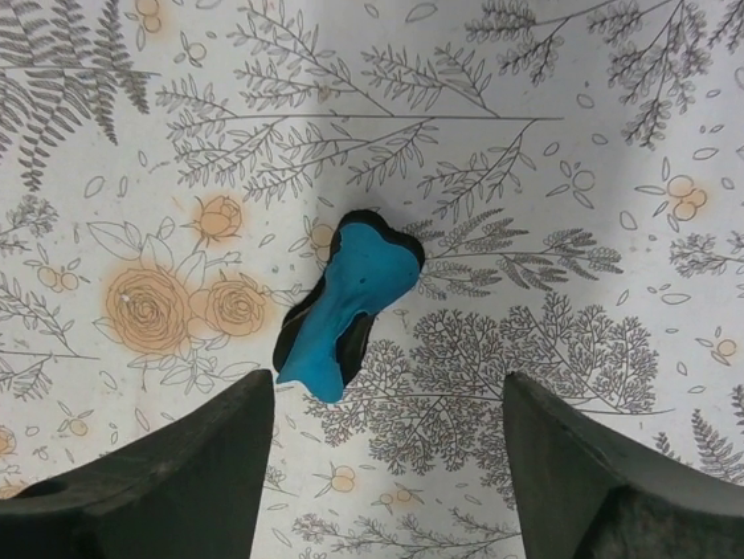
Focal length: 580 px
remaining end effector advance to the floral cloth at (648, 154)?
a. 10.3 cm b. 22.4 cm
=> a.
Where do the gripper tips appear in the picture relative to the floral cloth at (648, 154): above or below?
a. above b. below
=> b.
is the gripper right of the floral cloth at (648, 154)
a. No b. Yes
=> a.
